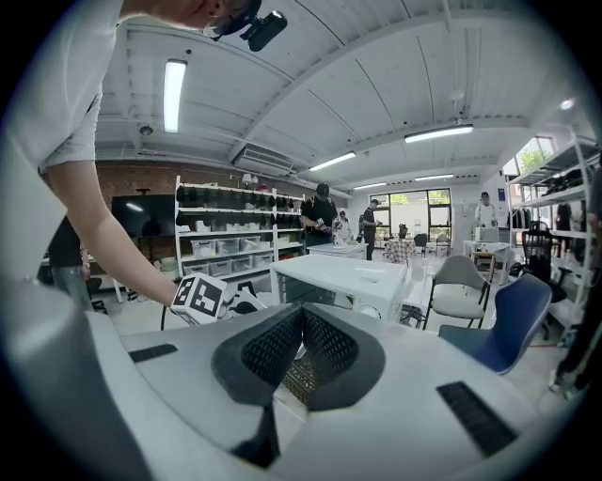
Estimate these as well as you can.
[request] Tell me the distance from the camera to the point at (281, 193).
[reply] 4.34 m
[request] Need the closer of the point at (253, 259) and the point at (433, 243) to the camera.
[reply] The point at (253, 259)
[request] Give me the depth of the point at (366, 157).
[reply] 3.49 m
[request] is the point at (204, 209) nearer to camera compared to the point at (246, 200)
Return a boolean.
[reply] True
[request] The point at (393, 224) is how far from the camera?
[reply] 5.63 m
